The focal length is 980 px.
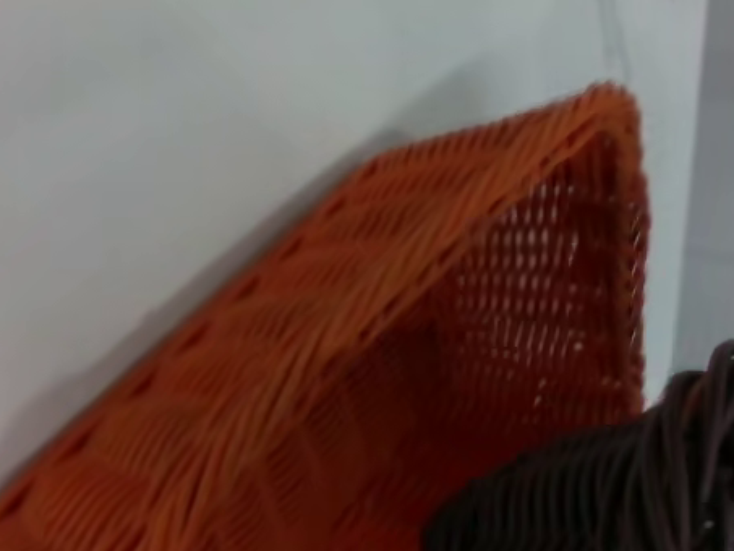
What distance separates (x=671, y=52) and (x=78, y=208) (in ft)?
1.376

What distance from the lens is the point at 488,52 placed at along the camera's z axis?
420mm

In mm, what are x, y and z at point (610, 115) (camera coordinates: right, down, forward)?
(78, -51, 315)

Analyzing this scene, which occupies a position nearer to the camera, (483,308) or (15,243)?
(15,243)

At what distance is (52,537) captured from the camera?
0.760ft

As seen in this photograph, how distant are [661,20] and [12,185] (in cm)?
41.7

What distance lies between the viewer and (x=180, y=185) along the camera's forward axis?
29.8 cm

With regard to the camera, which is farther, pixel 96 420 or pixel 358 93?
pixel 358 93

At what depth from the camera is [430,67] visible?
387 mm

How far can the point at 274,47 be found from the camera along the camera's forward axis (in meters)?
0.315

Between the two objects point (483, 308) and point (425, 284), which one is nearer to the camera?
point (425, 284)

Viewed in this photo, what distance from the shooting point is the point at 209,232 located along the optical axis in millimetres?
313

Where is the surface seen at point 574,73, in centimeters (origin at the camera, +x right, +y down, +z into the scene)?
(10.3, -10.0, 48.9)

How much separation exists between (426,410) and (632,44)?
0.797ft

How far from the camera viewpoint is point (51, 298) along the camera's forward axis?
27.0 cm

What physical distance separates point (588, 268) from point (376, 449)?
0.116 m

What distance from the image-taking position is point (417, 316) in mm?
407

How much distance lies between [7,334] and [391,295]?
0.103 metres

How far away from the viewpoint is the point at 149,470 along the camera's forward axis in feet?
0.771

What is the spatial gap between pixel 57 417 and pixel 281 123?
4.64 inches

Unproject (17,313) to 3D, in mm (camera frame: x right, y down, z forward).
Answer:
(-93, 10, 263)
